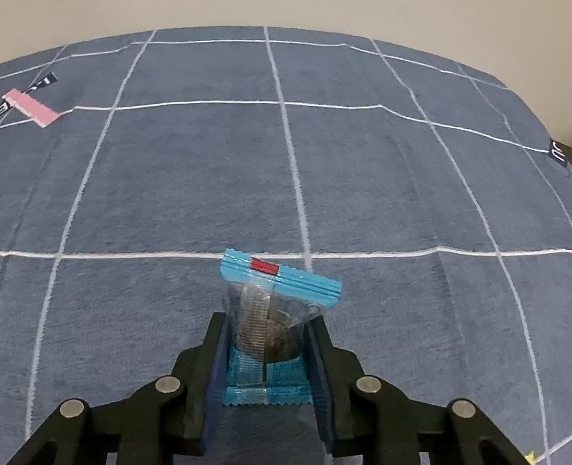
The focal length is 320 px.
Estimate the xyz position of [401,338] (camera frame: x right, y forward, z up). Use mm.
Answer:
(52, 132, -47)

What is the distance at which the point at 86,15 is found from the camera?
10.25 inches

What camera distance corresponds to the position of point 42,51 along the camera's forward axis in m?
0.273

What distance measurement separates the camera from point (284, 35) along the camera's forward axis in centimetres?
30.4

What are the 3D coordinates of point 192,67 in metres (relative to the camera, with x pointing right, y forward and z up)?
(-0.078, 0.243, 0.142)

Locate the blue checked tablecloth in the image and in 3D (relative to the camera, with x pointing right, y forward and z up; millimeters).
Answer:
[184,178], at (-55, 170, 30)

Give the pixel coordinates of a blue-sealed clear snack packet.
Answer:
[274, 305]

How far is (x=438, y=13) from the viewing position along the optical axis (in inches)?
11.86

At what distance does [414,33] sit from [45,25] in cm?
45.9

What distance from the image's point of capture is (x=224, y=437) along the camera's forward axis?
0.101 metres

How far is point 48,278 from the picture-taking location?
0.410 ft

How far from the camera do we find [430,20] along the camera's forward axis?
31.0 centimetres

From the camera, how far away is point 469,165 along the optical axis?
0.704 ft

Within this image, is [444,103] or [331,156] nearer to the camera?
[331,156]

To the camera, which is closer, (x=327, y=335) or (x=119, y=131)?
(x=327, y=335)

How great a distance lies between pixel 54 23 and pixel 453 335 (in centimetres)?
48.5

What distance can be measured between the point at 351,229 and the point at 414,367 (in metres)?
0.075

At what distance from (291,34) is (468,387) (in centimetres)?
35.3

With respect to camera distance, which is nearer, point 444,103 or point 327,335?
point 327,335
